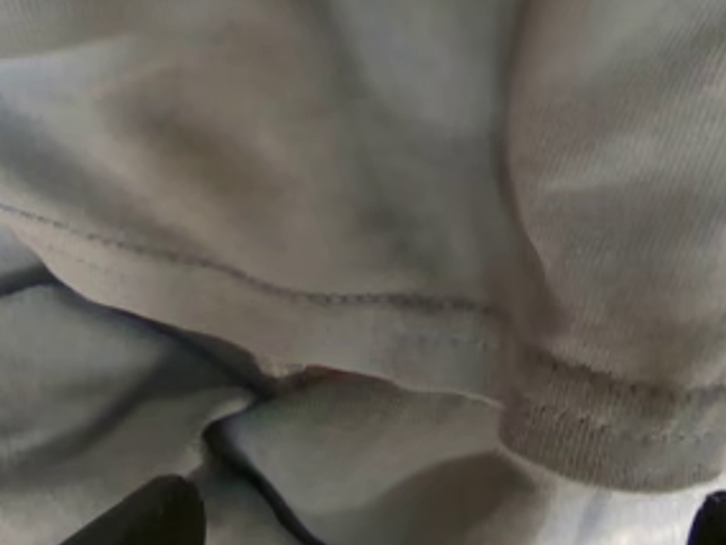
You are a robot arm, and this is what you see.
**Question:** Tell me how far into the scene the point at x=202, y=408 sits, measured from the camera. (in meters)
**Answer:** 0.17 m.

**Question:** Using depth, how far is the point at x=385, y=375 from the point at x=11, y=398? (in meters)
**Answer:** 0.07 m.

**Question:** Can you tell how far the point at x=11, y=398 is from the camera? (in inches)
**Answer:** 7 in.

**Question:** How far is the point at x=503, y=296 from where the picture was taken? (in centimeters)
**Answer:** 14 cm.

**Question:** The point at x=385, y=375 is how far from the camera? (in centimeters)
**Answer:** 15 cm.

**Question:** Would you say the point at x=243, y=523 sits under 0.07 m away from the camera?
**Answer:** No.

